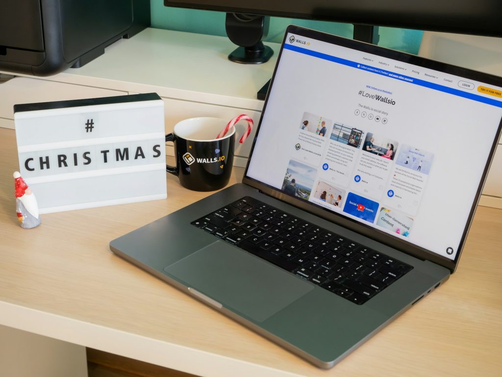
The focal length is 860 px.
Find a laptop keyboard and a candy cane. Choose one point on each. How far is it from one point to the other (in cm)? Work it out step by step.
Laptop keyboard: at (304, 249), depth: about 104.8 cm
Candy cane: at (233, 124), depth: about 118.2 cm
Gap in the image plane: about 18.6 cm
Depth gap = 118.2 - 104.8 = 13.4 cm
Total distance = sqrt(gap in the image plane^2 + depth gap^2) = sqrt(18.6^2 + 13.4^2) = 22.9 cm
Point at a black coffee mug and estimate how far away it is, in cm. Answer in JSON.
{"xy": [202, 153], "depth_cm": 115.1}
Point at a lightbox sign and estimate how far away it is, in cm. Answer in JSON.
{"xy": [92, 150], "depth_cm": 111.9}
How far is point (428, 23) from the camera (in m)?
1.155
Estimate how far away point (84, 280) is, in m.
0.998
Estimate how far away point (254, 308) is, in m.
0.951
